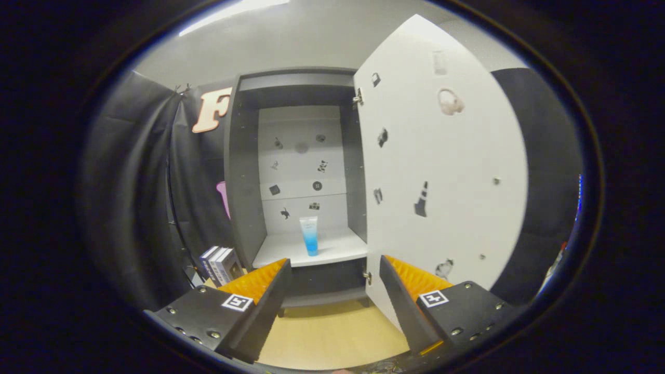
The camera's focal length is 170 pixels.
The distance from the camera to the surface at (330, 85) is 16 inches.
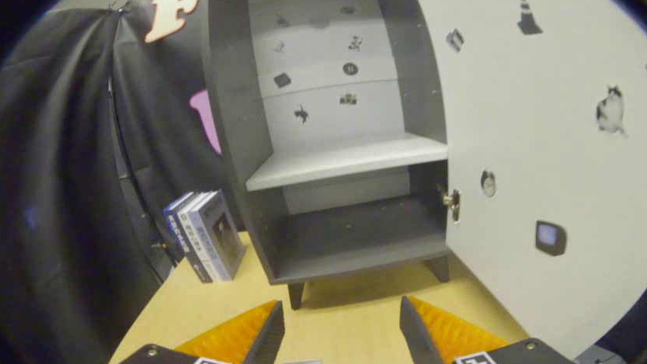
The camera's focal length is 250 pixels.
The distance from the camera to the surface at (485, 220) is 12 inches.
